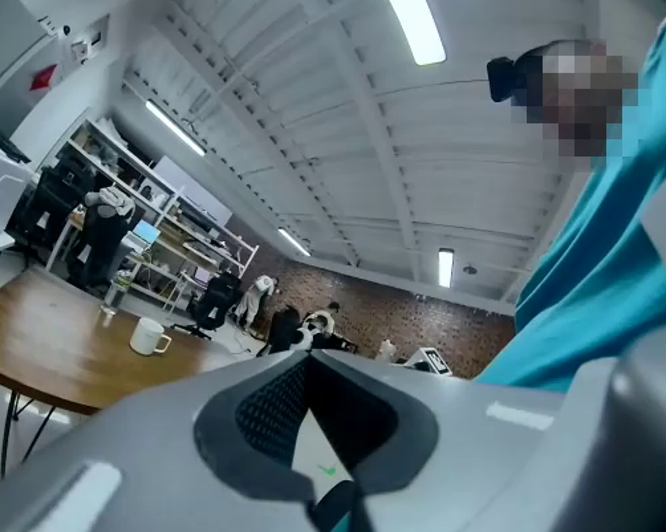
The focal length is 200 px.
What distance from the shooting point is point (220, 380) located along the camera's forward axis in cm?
6.6

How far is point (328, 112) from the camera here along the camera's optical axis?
2139 mm

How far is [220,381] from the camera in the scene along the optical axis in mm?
65

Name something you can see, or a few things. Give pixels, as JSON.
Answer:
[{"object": "mug", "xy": [150, 338]}]

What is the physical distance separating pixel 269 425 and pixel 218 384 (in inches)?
1.17

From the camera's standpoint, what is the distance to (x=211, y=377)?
6.6cm

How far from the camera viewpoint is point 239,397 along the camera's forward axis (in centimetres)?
6.0

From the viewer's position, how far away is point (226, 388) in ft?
0.203

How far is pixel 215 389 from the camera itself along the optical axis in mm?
60

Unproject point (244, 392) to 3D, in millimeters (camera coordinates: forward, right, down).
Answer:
(63, -31, 48)

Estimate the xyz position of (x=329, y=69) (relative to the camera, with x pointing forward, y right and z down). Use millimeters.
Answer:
(1639, 35, -2161)

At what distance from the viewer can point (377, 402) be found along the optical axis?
0.222 feet
